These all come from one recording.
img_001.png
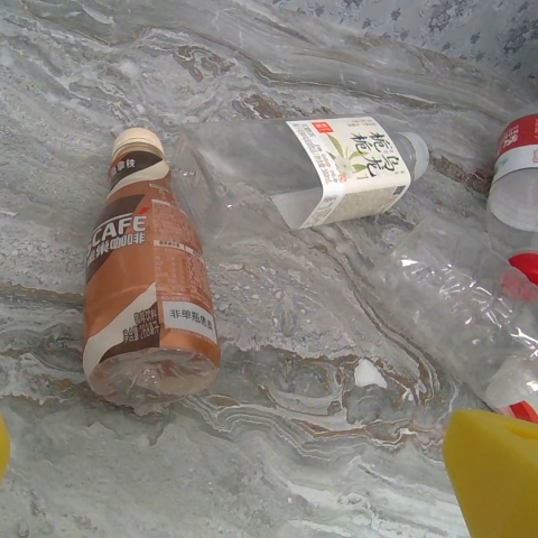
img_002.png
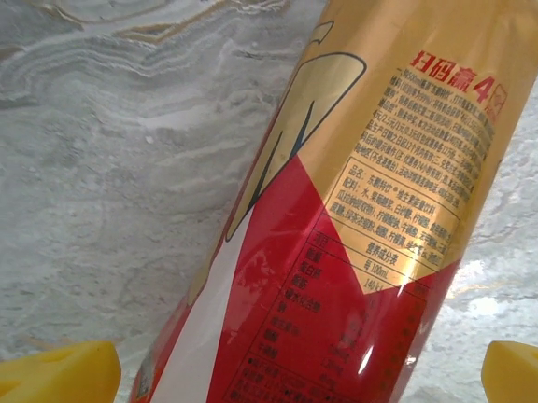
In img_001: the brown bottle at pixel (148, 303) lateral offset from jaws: 3.1 cm to the left.
